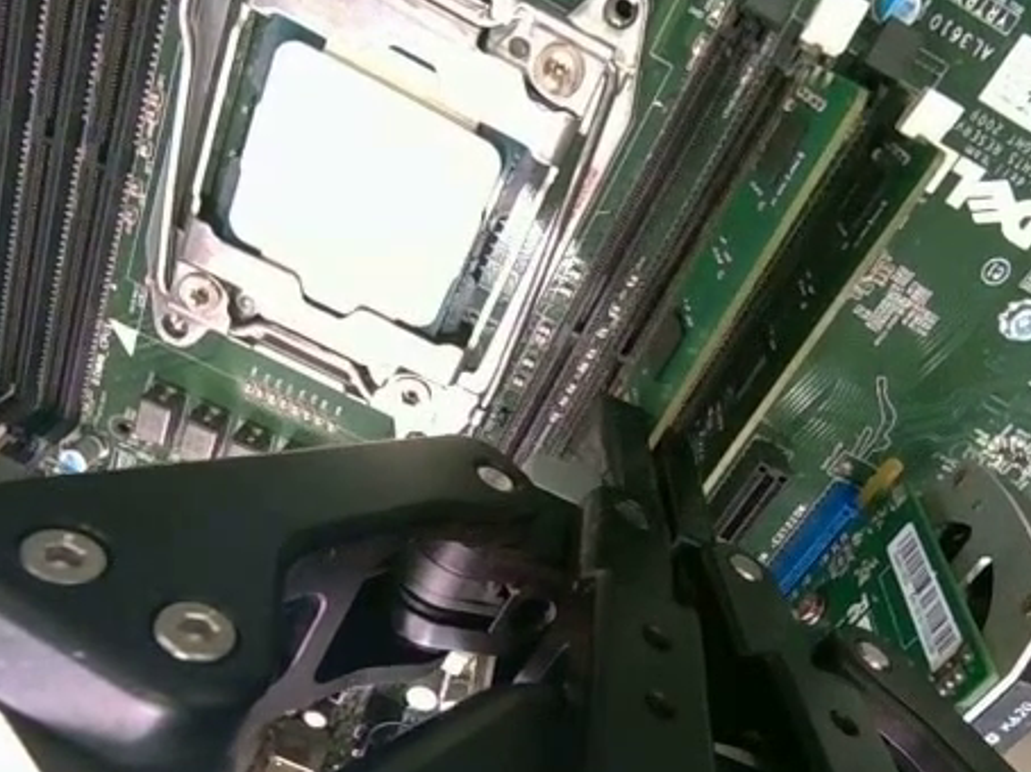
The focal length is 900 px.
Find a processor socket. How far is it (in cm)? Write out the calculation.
Location: (407, 137)
Edge pixels: (211, 83), (575, 230)
Size in the image = sqrt((575 - 211)**2 + (230 - 83)**2) = 393 px
Physical size ~ 7.0 cm
Distance from the camera = focal length * physical size / size in the image = 900 * 7.0 / 393 = 16.0 cm
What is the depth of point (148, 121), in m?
0.167
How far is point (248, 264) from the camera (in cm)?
17.4
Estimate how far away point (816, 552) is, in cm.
19.2
